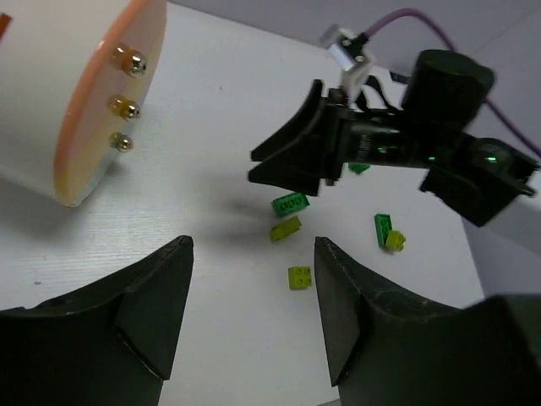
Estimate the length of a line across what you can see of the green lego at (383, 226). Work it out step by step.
Actual size ≈ 5.5 cm
Edges: (382, 214), (386, 242)
Apparent size = √((386 - 382)² + (242 - 214)²) = 28 px
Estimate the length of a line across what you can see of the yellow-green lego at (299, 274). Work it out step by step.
Actual size ≈ 3.5 cm
Edges: (299, 266), (301, 289)
Apparent size = √((301 - 299)² + (289 - 266)²) = 23 px
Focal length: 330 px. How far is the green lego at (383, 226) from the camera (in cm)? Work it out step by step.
Distance = focal length · actual size / apparent size = 330 · 5.5 / 28 = 64.8 cm
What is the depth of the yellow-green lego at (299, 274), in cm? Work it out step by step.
Distance = focal length · actual size / apparent size = 330 · 3.5 / 23 = 50.2 cm
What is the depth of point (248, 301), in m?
0.494
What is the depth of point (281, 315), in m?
0.510
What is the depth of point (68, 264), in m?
0.404
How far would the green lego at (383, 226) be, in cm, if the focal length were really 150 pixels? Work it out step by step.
Distance = focal length · actual size / apparent size = 150 · 5.5 / 28 = 29.5 cm
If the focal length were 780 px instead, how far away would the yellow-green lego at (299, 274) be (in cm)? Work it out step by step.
Distance = focal length · actual size / apparent size = 780 · 3.5 / 23 = 118.7 cm
